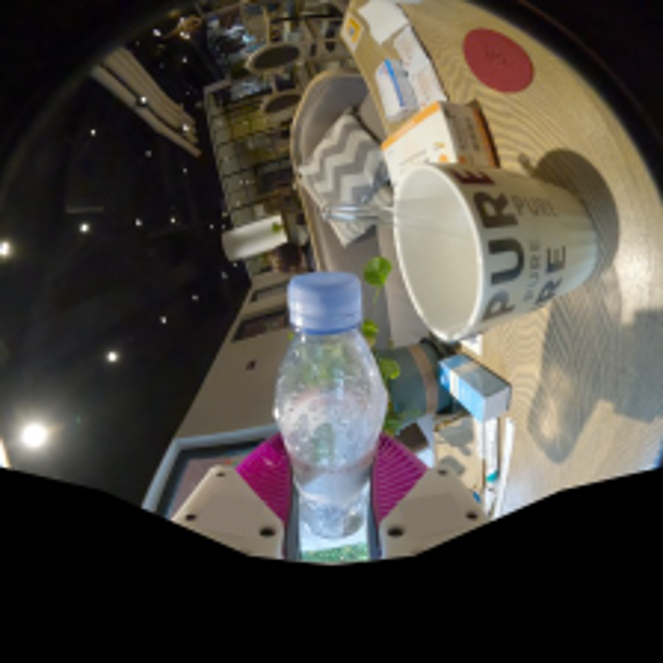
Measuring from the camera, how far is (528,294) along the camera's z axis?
0.088 meters

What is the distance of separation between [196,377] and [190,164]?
15.177 feet

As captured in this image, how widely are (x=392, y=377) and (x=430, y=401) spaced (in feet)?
0.259

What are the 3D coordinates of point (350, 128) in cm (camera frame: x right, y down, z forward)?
(7.3, -83.5, 82.6)

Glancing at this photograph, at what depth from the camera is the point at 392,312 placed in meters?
1.354

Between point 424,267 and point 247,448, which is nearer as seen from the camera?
point 424,267

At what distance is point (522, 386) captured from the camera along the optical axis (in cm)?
21.4

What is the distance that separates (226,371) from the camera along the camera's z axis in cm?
285.7

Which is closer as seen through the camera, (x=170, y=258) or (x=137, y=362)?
(x=137, y=362)

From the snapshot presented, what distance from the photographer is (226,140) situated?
4.507 meters

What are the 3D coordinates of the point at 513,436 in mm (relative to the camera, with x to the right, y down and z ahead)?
(218, 129, 234)

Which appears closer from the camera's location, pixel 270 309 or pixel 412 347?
pixel 412 347

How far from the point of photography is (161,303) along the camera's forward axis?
2.760 m

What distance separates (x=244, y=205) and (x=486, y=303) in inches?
249.69

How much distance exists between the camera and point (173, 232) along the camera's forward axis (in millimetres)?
3317

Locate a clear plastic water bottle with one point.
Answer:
(327, 401)

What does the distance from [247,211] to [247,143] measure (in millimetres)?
1773

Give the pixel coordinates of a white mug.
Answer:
[475,244]

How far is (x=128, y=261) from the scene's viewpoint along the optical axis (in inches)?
86.91
